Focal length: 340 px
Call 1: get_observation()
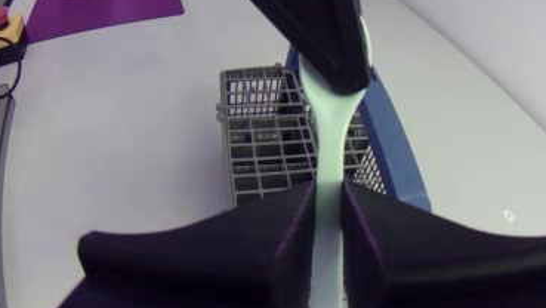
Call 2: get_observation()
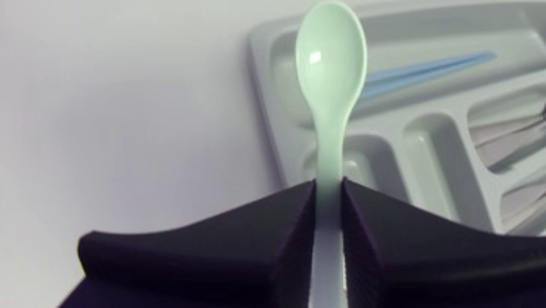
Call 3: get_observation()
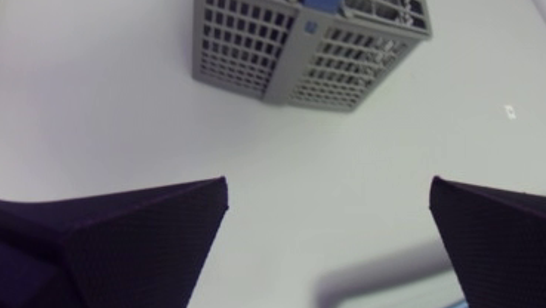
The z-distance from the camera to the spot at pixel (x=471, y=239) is 2.9 inches.
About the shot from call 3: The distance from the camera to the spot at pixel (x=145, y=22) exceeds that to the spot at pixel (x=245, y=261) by 1.8 inches.
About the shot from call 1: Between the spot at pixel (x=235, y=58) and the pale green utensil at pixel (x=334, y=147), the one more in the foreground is the pale green utensil at pixel (x=334, y=147).
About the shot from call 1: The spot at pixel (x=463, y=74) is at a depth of 23.2 inches.
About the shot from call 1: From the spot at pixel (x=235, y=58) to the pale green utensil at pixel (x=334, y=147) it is 17.7 inches.
